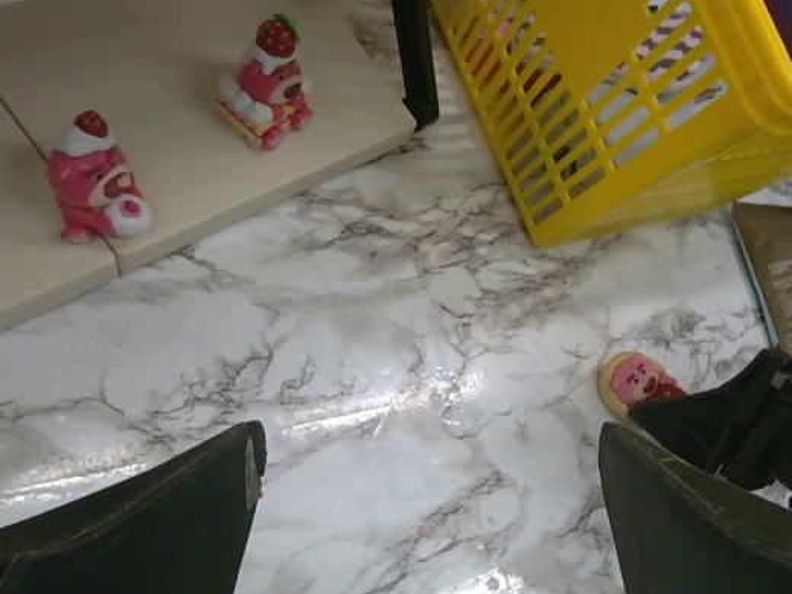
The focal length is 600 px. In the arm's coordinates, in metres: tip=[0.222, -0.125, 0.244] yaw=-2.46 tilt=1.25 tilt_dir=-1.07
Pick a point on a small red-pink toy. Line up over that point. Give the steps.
Small red-pink toy: at (101, 198)
Spot straight below the gripper: (259, 509)
Gap right in the picture: about -0.101 m
Gap up in the picture: about 0.139 m
Picture right, in the arm's axes = (cos(yaw), sin(yaw)) = (cos(-2.46), sin(-2.46)) = (-0.777, -0.630)
Picture up, in the arm's axes = (-sin(yaw), cos(yaw)) = (0.630, -0.777)
Move = gap right * picture right + gap up * picture up = -0.101 * (-0.777, -0.630) + 0.139 * (0.630, -0.777) = (0.166, -0.044) m
Target = tip + move = (0.222, -0.125) + (0.166, -0.044) = (0.388, -0.169) m
Length of the move = sqrt(0.166^2 + (-0.044)^2) = 0.172 m
Lined up already (within 0.02 m)? 0.172 >= 0.02, so no
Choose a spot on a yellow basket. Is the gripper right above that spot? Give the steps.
Yellow basket: at (611, 142)
Spot straight below the gripper: (259, 509)
Gap right in the picture: about 0.180 m
Gap up in the picture: about 0.233 m
Picture right, in the arm's axes = (cos(yaw), sin(yaw)) = (cos(-2.46), sin(-2.46)) = (-0.777, -0.630)
Picture up, in the arm's axes = (-sin(yaw), cos(yaw)) = (0.630, -0.777)
Move = gap right * picture right + gap up * picture up = 0.180 * (-0.777, -0.630) + 0.233 * (0.630, -0.777) = (0.007, -0.294) m
Target = tip + move = (0.222, -0.125) + (0.007, -0.294) = (0.229, -0.419) m
Length of the move = sqrt(0.007^2 + (-0.294)^2) = 0.294 m
Lined up (within 0.02 m)? 0.294 >= 0.02, so no
